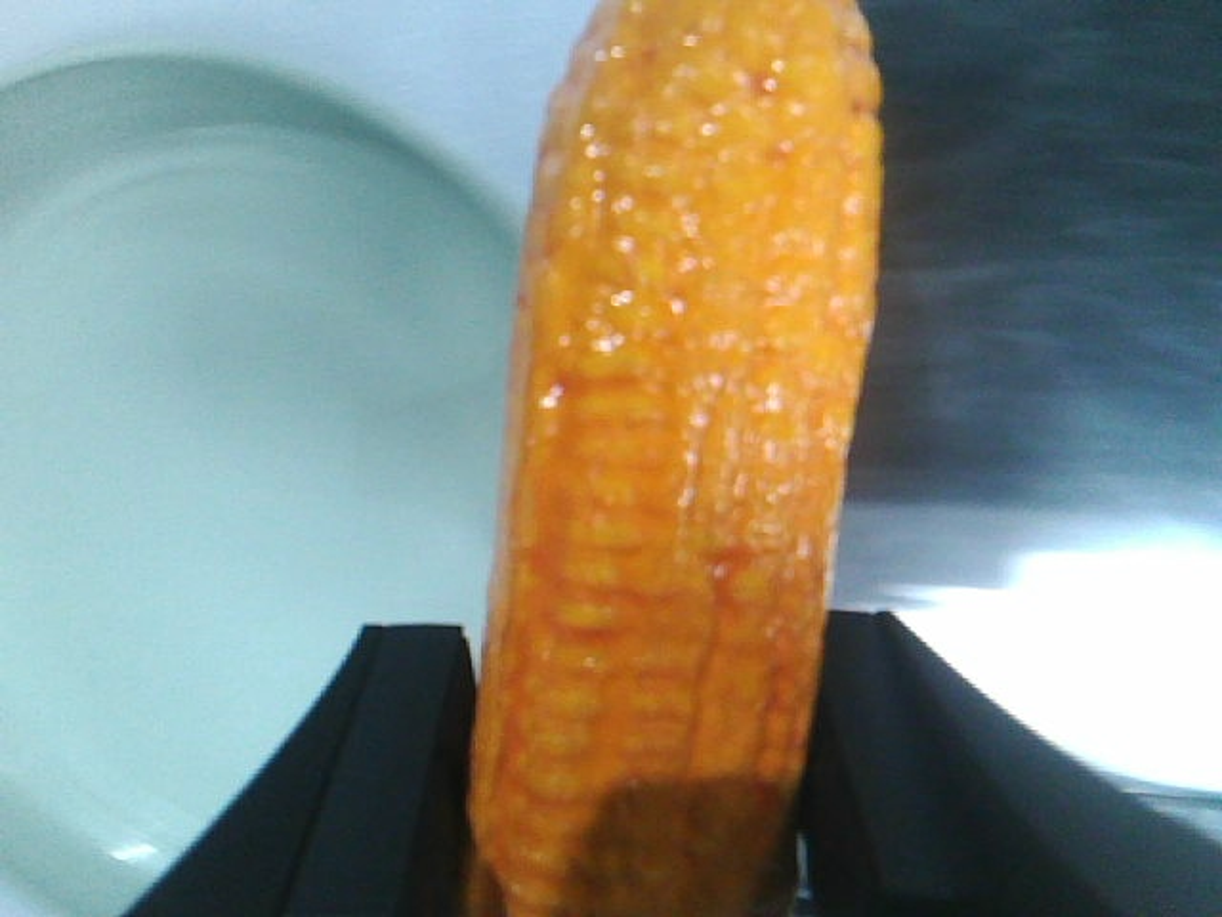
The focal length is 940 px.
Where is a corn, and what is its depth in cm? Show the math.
Position in the image: (701, 253)
Edges: (506, 442), (842, 476)
Apparent size = sqrt((842 - 506)^2 + (476 - 442)^2) = 338 px
Real size ≈ 3.2 cm
Depth = focal length * real size / apparent size = 940 * 3.2 / 338 = 8.9 cm
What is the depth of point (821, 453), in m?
0.088
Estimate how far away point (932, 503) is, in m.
0.160
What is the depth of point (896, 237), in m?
0.153
